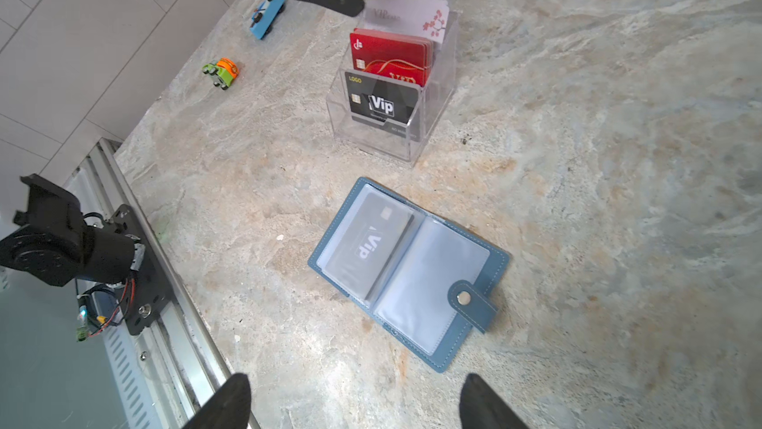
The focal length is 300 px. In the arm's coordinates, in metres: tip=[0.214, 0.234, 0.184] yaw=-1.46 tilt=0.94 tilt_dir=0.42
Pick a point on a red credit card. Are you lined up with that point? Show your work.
Red credit card: pixel (395, 56)
Where the gripper would land if lowered straight down: (429, 372)
Gap right in the image: about 0.008 m (measured in the arm's xy plane; from this camera angle, the point appears left of the landing spot)
Gap up in the image: about 0.255 m
Image right, in the arm's axes = (cos(yaw), sin(yaw)) = (cos(-1.46), sin(-1.46)) = (0.111, -0.994)
Image up, in the arm's axes = (-sin(yaw), cos(yaw)) = (0.994, 0.111)
Move = gap right * image right + gap up * image up = 0.008 * (0.111, -0.994) + 0.255 * (0.994, 0.111) = (0.254, 0.020) m
Goal = tip + move = (0.214, 0.234) + (0.254, 0.020) = (0.468, 0.254) m
Distance to move = sqrt(0.254^2 + 0.020^2) = 0.255 m
Lined up (within 0.02 m)? 0.255 >= 0.02, so no
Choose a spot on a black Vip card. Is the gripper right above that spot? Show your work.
Black Vip card: pixel (383, 98)
Where the gripper would land if lowered straight down: (429, 372)
Gap right in the image: about -0.011 m
Gap up in the image: about 0.230 m
Image right, in the arm's axes = (cos(yaw), sin(yaw)) = (cos(-1.46), sin(-1.46)) = (0.111, -0.994)
Image up, in the arm's axes = (-sin(yaw), cos(yaw)) = (0.994, 0.111)
Move = gap right * image right + gap up * image up = -0.011 * (0.111, -0.994) + 0.230 * (0.994, 0.111) = (0.227, 0.036) m
Goal = tip + move = (0.214, 0.234) + (0.227, 0.036) = (0.441, 0.270) m
Distance to move = sqrt(0.227^2 + 0.036^2) = 0.230 m
Lined up (within 0.02 m)? 0.230 >= 0.02, so no
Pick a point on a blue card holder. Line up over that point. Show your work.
Blue card holder: pixel (409, 265)
Where the gripper would land if lowered straight down: (429, 372)
Gap right in the image: about -0.005 m
Gap up in the image: about 0.079 m
Image right, in the arm's axes = (cos(yaw), sin(yaw)) = (cos(-1.46), sin(-1.46)) = (0.111, -0.994)
Image up, in the arm's axes = (-sin(yaw), cos(yaw)) = (0.994, 0.111)
Move = gap right * image right + gap up * image up = -0.005 * (0.111, -0.994) + 0.079 * (0.994, 0.111) = (0.078, 0.014) m
Goal = tip + move = (0.214, 0.234) + (0.078, 0.014) = (0.292, 0.248) m
Distance to move = sqrt(0.078^2 + 0.014^2) = 0.079 m
Lined up before the move (within 0.02 m)? 0.079 >= 0.02, so no
